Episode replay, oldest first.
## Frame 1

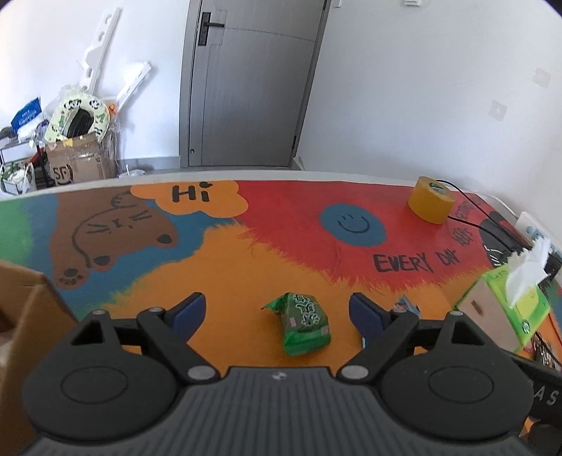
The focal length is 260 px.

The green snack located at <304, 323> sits 18 centimetres from the camera.
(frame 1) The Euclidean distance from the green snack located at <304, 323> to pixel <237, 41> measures 167 centimetres.
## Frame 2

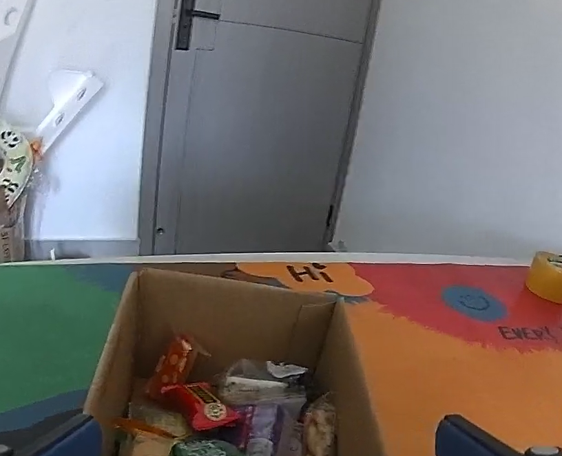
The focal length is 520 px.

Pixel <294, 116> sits 205 centimetres from the camera.
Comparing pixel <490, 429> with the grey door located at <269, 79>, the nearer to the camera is pixel <490, 429>.
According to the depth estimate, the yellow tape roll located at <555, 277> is 67 centimetres from the camera.
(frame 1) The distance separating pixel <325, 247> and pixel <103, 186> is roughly 32 centimetres.
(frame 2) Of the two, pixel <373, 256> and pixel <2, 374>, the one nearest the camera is pixel <2, 374>.
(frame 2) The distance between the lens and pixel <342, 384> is 32 centimetres.
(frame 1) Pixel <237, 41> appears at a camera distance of 126 centimetres.
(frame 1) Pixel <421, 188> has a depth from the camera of 38 centimetres.
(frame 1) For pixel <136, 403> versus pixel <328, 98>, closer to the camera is pixel <136, 403>.
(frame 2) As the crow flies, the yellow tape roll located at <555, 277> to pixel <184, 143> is 154 centimetres.
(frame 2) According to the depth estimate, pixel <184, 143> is 195 centimetres from the camera.
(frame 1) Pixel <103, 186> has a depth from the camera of 31 centimetres.
